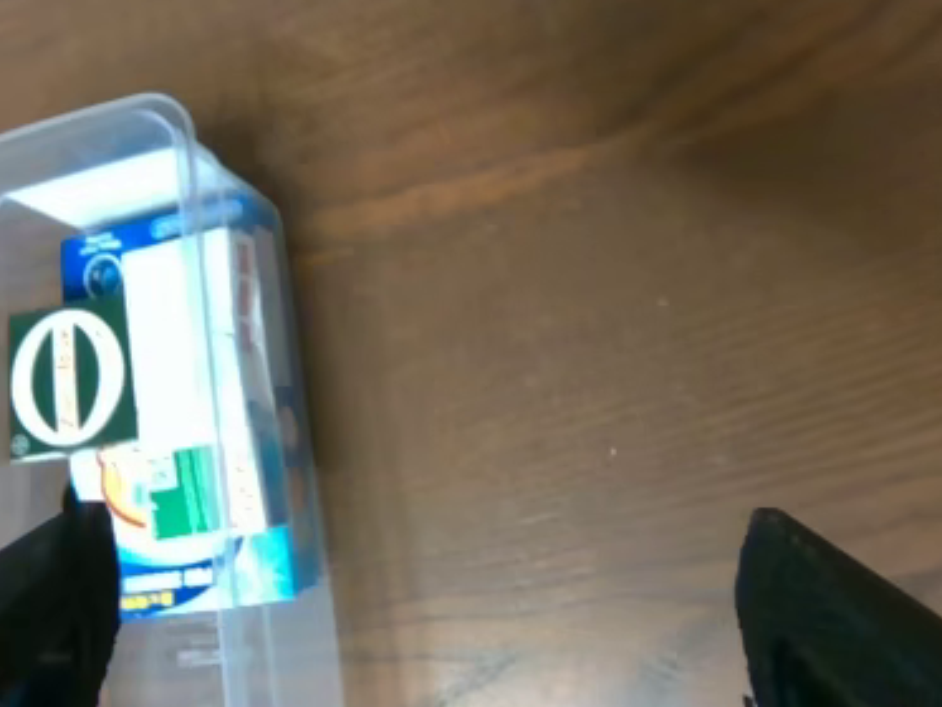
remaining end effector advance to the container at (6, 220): 10.2 inches
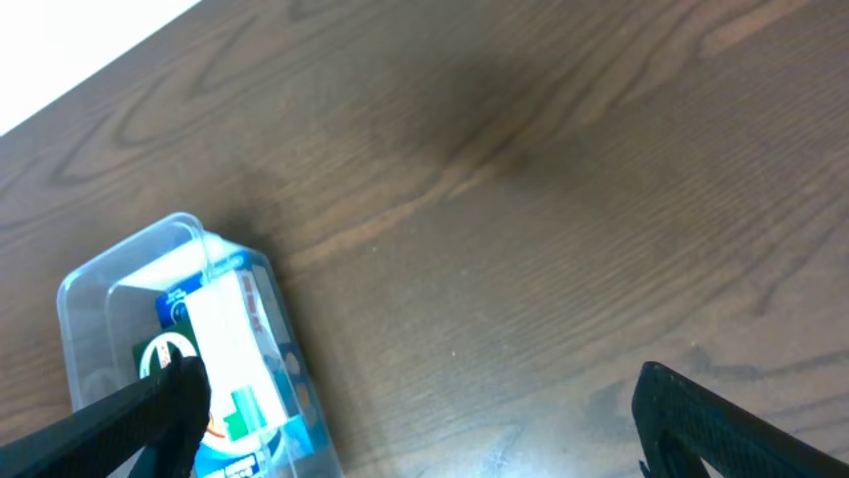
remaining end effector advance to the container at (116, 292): 8.8 inches
